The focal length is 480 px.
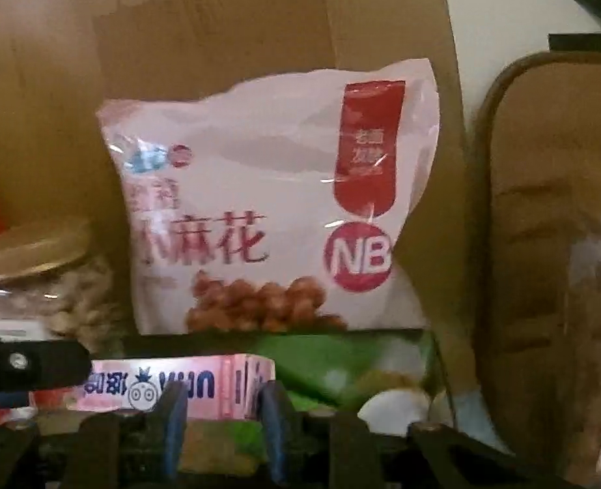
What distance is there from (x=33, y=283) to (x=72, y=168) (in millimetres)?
122

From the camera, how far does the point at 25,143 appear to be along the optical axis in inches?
14.31

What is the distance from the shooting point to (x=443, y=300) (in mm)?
356

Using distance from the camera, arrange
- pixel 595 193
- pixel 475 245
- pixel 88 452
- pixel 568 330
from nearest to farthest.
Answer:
pixel 88 452, pixel 595 193, pixel 568 330, pixel 475 245

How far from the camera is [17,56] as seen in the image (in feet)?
1.12

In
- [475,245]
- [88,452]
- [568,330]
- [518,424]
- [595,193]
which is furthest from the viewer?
[475,245]

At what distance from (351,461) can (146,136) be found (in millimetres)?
283

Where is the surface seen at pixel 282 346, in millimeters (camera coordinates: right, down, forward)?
(-10, 59, 278)

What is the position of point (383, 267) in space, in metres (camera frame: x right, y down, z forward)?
(0.050, 0.013, 0.287)

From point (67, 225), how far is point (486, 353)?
0.33 m

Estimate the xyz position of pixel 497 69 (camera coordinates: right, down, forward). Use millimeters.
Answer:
(143, -123, 310)

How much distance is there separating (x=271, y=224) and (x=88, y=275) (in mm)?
131

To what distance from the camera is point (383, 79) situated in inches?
12.35

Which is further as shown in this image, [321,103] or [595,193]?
[321,103]

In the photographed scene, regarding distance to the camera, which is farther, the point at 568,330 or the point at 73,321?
the point at 73,321

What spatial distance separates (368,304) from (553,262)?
6.06 inches

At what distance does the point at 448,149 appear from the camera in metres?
0.33

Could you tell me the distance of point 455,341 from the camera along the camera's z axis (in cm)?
36.2

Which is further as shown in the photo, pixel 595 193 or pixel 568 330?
pixel 568 330

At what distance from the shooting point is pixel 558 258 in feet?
1.06

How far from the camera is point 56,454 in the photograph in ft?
0.24

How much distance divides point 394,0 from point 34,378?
0.31 meters

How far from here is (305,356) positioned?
27.7 centimetres
